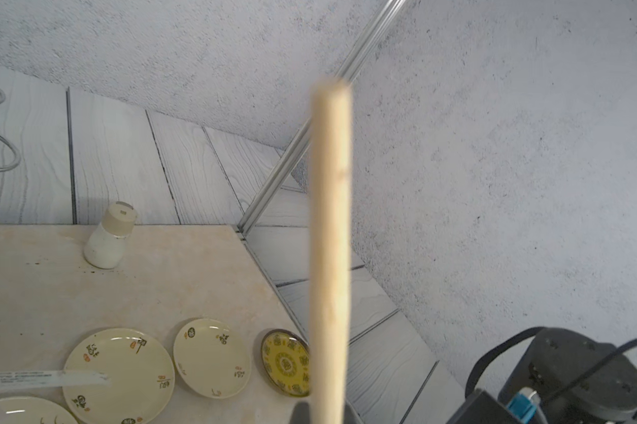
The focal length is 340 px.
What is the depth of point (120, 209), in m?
0.590
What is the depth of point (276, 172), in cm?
91.9
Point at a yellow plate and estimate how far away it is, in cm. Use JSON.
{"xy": [286, 356], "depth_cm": 73.8}
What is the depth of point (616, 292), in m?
0.567
